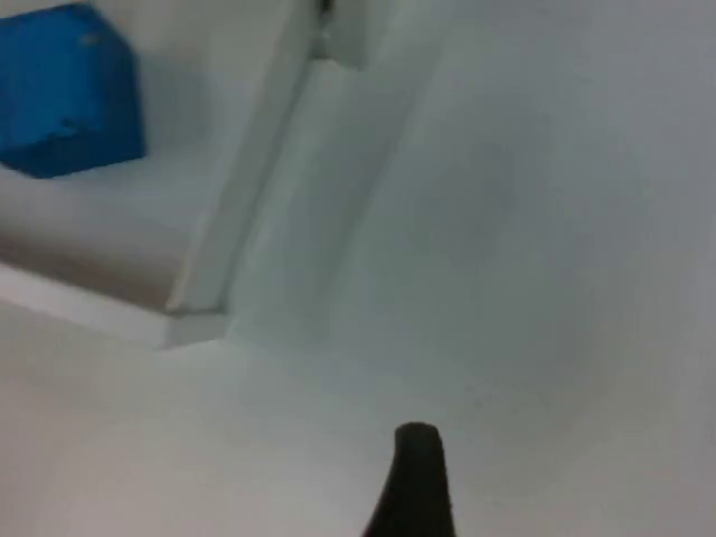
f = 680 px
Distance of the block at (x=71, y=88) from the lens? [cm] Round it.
approximately 26 cm
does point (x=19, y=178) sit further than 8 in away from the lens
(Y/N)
Y
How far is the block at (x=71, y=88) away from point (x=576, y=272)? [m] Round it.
approximately 0.22 m
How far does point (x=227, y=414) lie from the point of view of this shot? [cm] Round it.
approximately 30 cm
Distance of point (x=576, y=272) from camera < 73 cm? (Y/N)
Y
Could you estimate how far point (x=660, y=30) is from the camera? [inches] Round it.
approximately 13 in
